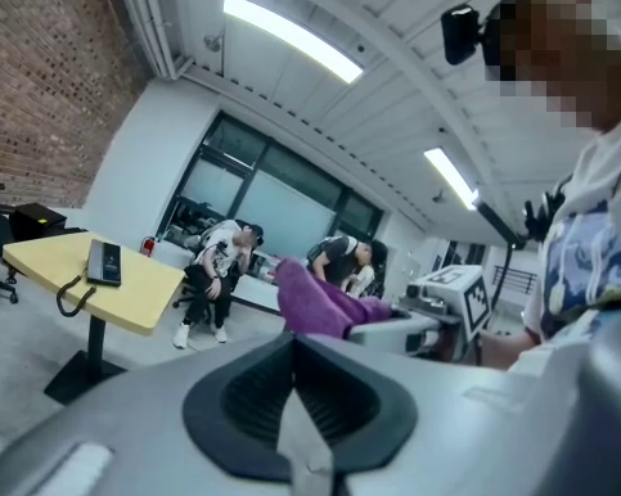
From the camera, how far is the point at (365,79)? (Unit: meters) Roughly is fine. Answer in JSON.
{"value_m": 1.5}
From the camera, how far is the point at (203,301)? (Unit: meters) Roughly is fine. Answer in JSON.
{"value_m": 1.4}
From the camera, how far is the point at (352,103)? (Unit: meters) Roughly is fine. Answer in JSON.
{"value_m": 1.9}
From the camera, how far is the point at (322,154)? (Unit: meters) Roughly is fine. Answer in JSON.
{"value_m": 2.8}
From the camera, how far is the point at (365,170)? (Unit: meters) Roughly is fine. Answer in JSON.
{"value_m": 3.1}
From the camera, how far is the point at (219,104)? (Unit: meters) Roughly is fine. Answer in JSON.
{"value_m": 2.2}
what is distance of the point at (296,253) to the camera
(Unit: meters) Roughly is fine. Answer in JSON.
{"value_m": 3.3}
